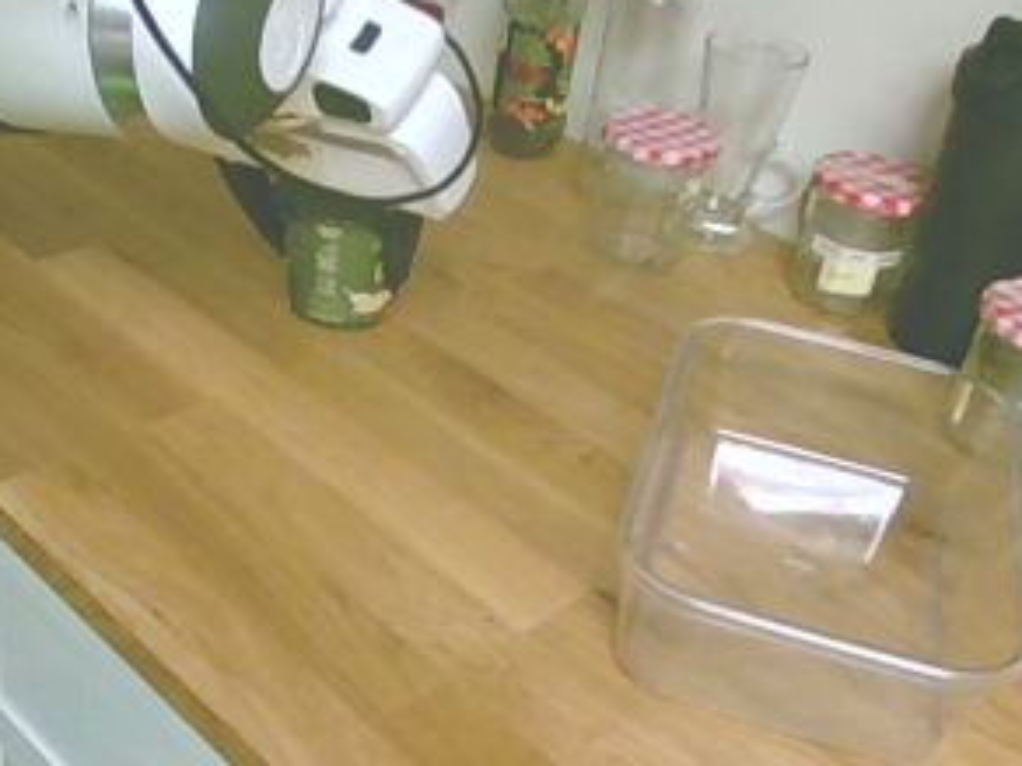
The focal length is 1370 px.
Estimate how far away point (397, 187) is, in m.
0.751
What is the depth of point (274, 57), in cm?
59.1
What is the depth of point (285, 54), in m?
0.598
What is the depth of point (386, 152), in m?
0.732
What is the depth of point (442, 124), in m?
0.710
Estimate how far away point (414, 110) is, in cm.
70.0
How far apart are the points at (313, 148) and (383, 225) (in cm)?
6.8
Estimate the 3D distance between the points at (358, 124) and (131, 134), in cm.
13.8
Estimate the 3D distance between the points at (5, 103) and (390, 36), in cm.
19.7
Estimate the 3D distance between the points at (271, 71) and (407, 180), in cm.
16.2
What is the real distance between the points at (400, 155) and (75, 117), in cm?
18.9
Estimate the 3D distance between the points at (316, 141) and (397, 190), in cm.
5.2
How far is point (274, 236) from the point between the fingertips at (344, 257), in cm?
4.7
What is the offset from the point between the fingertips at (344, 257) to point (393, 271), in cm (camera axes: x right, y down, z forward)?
3.1, 1.5, -3.7
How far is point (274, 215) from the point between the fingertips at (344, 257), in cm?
5.3
